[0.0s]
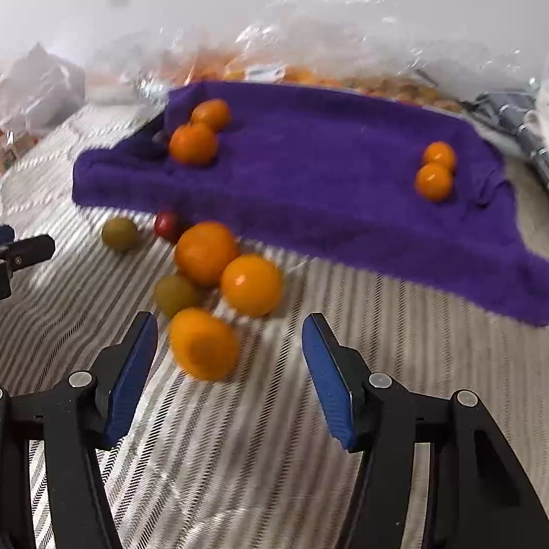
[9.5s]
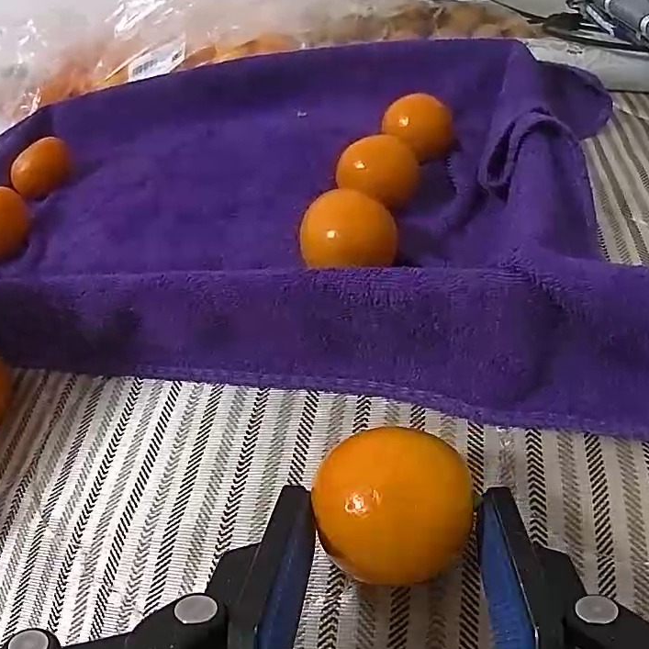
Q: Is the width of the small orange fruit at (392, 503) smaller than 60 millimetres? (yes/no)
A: Yes
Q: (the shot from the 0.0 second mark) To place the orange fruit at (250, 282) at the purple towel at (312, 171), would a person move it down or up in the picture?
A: up
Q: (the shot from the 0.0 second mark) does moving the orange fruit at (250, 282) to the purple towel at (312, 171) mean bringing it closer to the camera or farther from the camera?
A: farther
